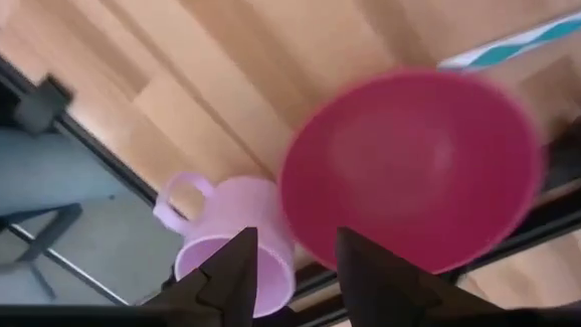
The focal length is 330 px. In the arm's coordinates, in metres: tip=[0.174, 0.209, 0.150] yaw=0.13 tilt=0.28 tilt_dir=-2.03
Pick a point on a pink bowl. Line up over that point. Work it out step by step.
Pink bowl: pixel (409, 165)
Going straight down, the gripper lands at: (311, 125)
Error right in the image ≈ 0.077 m
Error up in the image ≈ -0.056 m
Image right, in the arm's axes = (cos(yaw), sin(yaw)) = (cos(0.13), sin(0.13)) = (0.992, 0.130)
Image up, in the arm's axes = (-sin(yaw), cos(yaw)) = (-0.130, 0.992)
Move = error right × image right + error up × image up = 0.077 × (0.992, 0.130) + (-0.056) × (-0.130, 0.992) = (0.084, -0.046) m
Target = tip + move = (0.174, 0.209) + (0.084, -0.046) = (0.258, 0.163) m
Length of the move = √(0.084² + (-0.046)²) = 0.096 m
Lined up already (within 0.02 m)? 0.096 ≥ 0.02, so no
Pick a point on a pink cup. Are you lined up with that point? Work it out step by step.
Pink cup: pixel (218, 236)
Going straight down, the gripper lands at: (311, 125)
Error right in the image ≈ -0.055 m
Error up in the image ≈ -0.075 m
Image right, in the arm's axes = (cos(yaw), sin(yaw)) = (cos(0.13), sin(0.13)) = (0.992, 0.130)
Image up, in the arm's axes = (-sin(yaw), cos(yaw)) = (-0.130, 0.992)
Move = error right × image right + error up × image up = -0.055 × (0.992, 0.130) + (-0.075) × (-0.130, 0.992) = (-0.045, -0.082) m
Target = tip + move = (0.174, 0.209) + (-0.045, -0.082) = (0.129, 0.127) m
Length of the move = √((-0.045)² + (-0.082)²) = 0.094 m
Lined up (within 0.02 m)? 0.094 ≥ 0.02, so no
